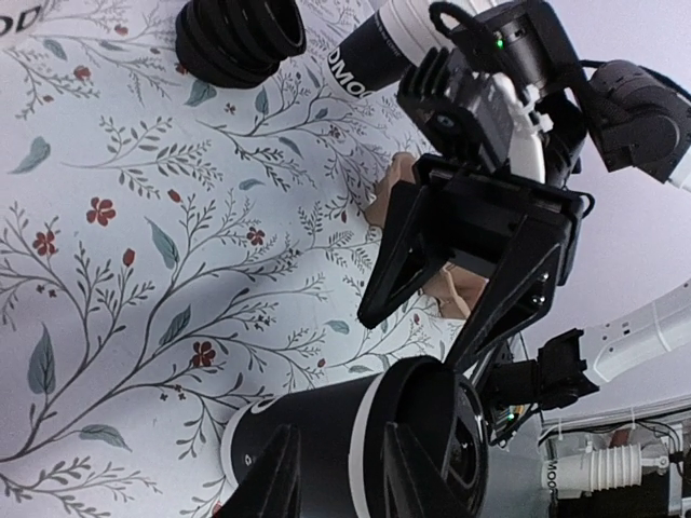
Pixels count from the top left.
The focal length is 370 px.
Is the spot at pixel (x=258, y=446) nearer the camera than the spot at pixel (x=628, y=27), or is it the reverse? spot at pixel (x=258, y=446)
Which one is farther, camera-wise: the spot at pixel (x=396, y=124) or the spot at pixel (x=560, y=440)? spot at pixel (x=560, y=440)
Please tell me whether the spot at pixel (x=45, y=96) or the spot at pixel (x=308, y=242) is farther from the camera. spot at pixel (x=308, y=242)
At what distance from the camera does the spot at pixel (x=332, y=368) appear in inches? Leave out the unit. 10.2
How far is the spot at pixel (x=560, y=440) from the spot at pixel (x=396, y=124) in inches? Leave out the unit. 28.5
